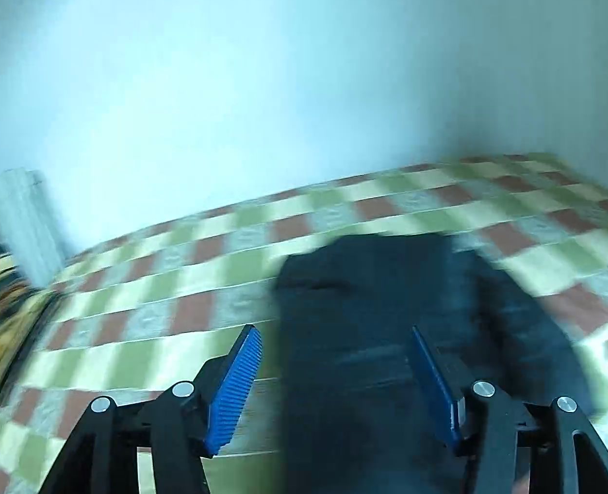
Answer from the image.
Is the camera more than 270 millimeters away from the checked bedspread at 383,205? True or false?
true

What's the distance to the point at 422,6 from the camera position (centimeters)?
The camera is 61.1 centimeters from the point at 422,6.

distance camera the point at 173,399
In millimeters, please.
About 68 millimeters.

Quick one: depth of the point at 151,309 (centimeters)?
Roughly 52.3 centimeters.

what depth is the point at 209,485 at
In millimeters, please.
The point at 209,485 sits about 225 millimeters away.

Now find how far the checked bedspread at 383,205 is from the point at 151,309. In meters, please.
Roughly 0.545 meters in a straight line.

